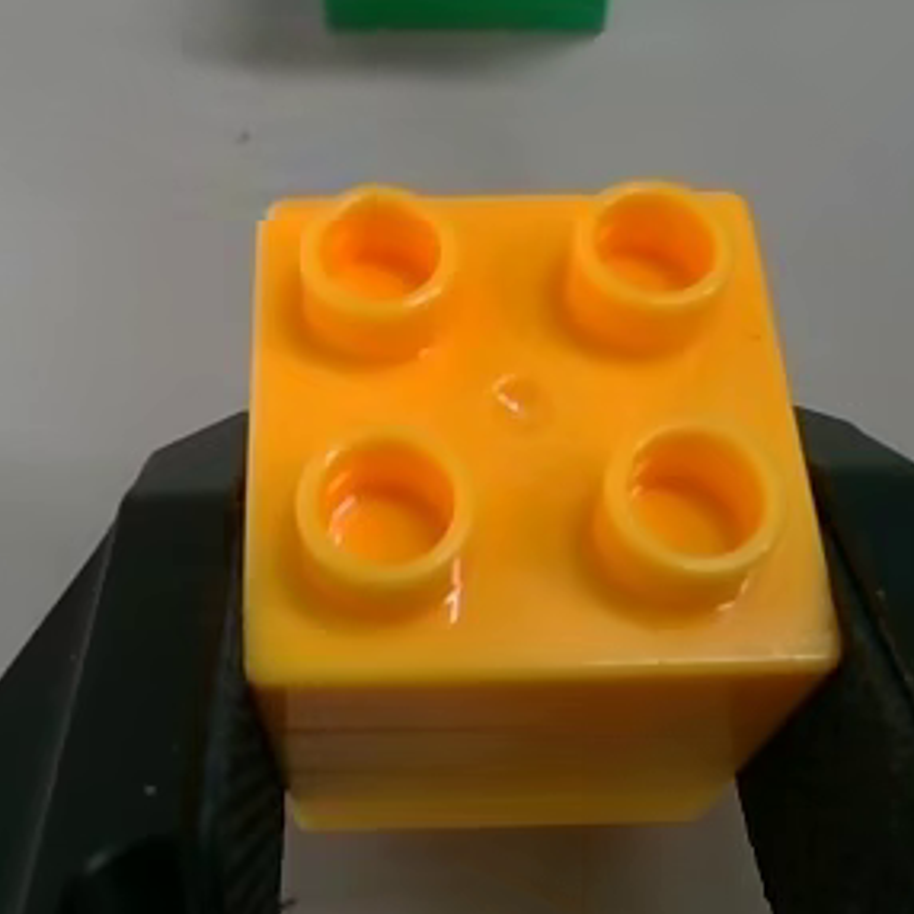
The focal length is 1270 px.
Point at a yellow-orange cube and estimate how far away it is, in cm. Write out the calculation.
Position in the image: (538, 599)
Edge pixels: (248, 512), (810, 499)
Apparent size = √((810 − 248)² + (512 − 499)²) = 562 px
Actual size ≈ 3.3 cm
Distance from the camera = focal length × actual size ÷ apparent size = 1270 × 3.3 ÷ 562 = 7.5 cm
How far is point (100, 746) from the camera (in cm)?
6.2
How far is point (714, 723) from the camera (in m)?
0.075
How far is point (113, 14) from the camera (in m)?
0.149
